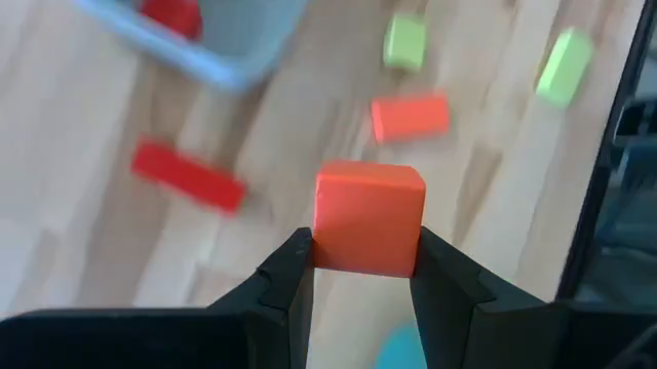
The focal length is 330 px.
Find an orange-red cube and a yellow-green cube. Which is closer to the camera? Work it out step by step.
Orange-red cube: at (371, 193), depth: about 9.0 cm
Yellow-green cube: at (407, 30), depth: about 25.8 cm
Compare the depths: 9.0 < 25.8
Closer to the camera: orange-red cube
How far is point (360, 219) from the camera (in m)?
0.09
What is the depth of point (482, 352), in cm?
6.0
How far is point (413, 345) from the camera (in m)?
0.28
